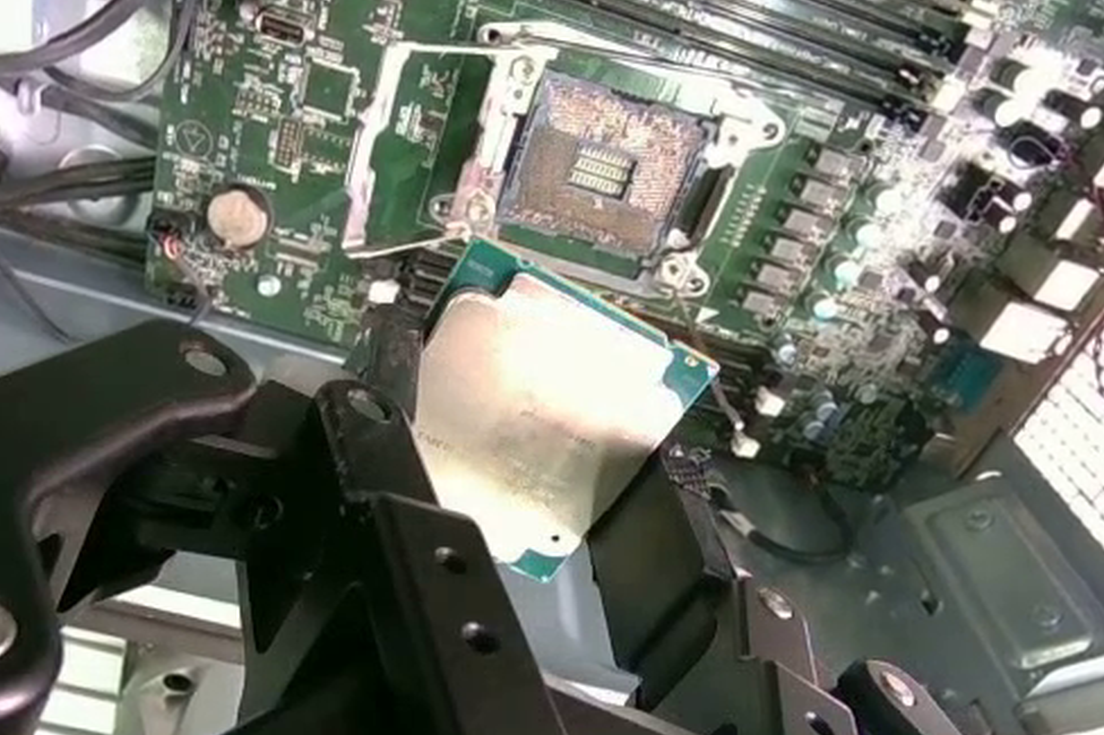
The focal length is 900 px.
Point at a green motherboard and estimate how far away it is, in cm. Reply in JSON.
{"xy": [786, 141], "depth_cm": 28.8}
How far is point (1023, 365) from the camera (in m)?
0.31
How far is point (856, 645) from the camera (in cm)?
28.8
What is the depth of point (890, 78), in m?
0.28
